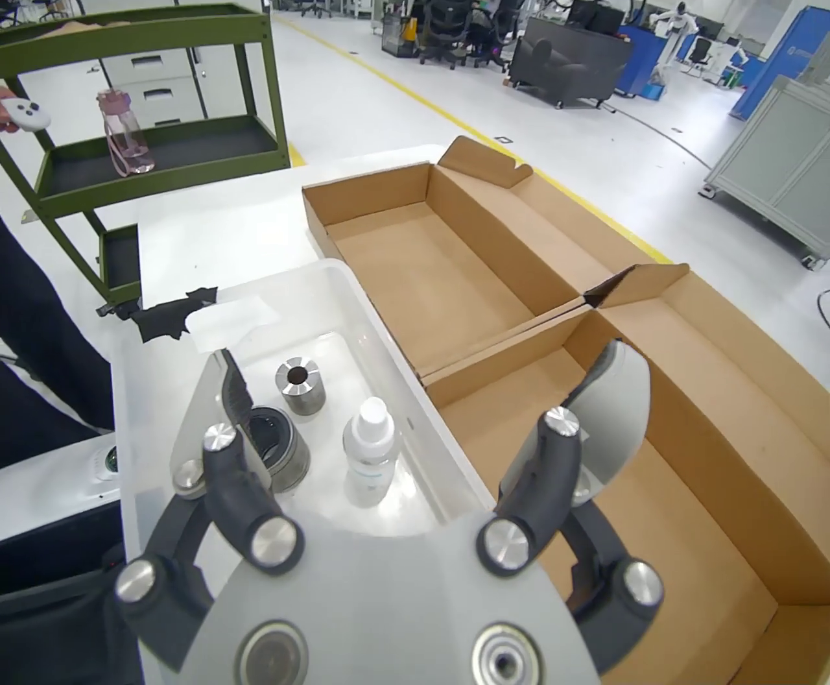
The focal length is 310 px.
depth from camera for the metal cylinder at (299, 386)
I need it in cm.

27.0 centimeters

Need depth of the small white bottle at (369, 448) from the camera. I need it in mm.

184 millimeters

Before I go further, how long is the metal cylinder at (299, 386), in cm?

5.8 centimeters

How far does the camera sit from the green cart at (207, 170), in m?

0.868 meters

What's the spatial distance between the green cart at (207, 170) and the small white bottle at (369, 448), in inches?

39.8 inches

